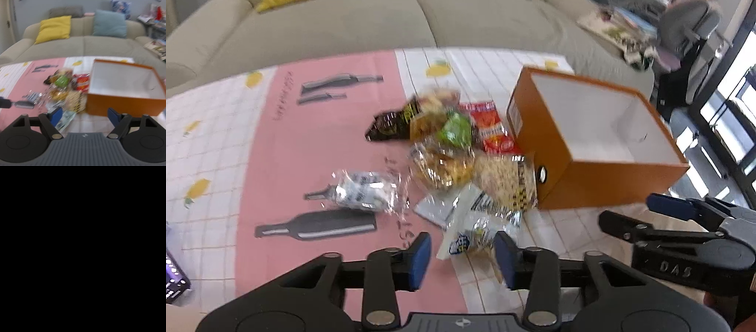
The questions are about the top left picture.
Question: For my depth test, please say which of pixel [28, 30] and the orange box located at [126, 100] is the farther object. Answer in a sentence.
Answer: Of pixel [28, 30] and the orange box located at [126, 100], the more distant from the viewpoint is pixel [28, 30].

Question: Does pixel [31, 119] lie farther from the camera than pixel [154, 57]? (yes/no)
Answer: No

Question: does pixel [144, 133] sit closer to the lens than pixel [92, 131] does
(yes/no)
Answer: Yes

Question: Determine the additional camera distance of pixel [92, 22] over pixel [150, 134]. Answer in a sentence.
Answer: Along the optical axis, pixel [92, 22] is offset behind pixel [150, 134] by 107.1 centimetres.

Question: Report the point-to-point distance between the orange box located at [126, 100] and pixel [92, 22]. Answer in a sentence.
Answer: distance from the orange box located at [126, 100] to pixel [92, 22] is roughly 122.8 centimetres

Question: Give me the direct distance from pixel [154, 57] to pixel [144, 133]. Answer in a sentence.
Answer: Going straight from pixel [154, 57] to pixel [144, 133] covers 98.6 centimetres.

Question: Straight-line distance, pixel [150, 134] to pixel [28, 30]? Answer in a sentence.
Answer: As the crow flies, pixel [150, 134] to pixel [28, 30] is 166.8 centimetres.

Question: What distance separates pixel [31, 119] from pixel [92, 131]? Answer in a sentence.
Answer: The real-world distance between pixel [31, 119] and pixel [92, 131] is approximately 25.3 centimetres.

